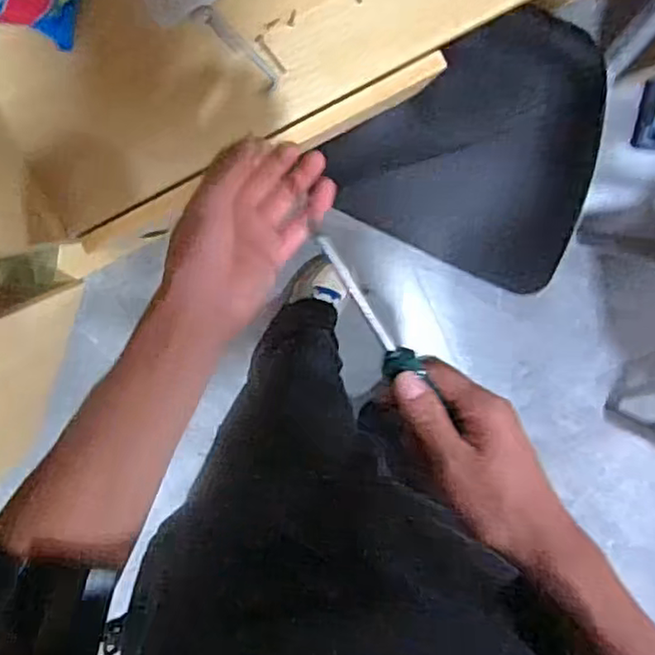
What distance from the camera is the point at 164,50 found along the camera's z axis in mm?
569

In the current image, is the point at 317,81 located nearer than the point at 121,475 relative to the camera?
No

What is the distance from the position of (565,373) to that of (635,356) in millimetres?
132

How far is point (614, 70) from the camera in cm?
116.7

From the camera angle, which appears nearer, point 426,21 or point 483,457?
point 483,457

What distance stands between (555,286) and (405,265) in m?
0.299

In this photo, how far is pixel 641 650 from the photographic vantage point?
366mm

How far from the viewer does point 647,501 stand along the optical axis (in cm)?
140.4

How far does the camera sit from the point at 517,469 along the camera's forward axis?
38.9 centimetres

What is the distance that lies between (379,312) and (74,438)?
3.276ft

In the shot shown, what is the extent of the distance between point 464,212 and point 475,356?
0.310 meters

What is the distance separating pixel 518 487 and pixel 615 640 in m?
0.085

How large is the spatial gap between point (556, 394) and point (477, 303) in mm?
246

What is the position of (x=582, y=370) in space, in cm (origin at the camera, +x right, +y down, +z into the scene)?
(50.4, 8.3, 138.1)

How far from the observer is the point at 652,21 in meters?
1.209

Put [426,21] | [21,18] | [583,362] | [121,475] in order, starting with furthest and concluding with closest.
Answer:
[583,362], [426,21], [21,18], [121,475]

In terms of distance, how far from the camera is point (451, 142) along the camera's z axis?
141.2 centimetres

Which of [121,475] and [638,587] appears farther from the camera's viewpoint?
[638,587]

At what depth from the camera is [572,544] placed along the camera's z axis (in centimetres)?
38.2

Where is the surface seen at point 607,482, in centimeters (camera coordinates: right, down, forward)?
(55.8, 30.9, 141.2)

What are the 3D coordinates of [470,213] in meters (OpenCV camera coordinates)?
(0.299, -0.248, 1.425)

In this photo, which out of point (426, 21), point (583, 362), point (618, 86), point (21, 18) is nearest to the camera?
point (21, 18)

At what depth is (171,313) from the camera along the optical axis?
0.387 m
